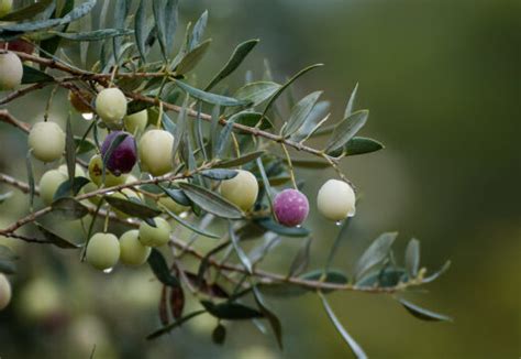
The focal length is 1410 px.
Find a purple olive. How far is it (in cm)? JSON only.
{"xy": [120, 153], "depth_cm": 58.8}
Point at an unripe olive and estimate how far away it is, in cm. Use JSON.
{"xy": [156, 152], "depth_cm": 59.1}
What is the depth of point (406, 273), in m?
0.80
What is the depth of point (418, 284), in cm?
82.1
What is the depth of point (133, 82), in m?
0.61
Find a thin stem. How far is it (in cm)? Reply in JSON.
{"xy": [289, 165], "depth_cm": 60.5}
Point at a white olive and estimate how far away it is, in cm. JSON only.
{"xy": [336, 199], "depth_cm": 61.9}
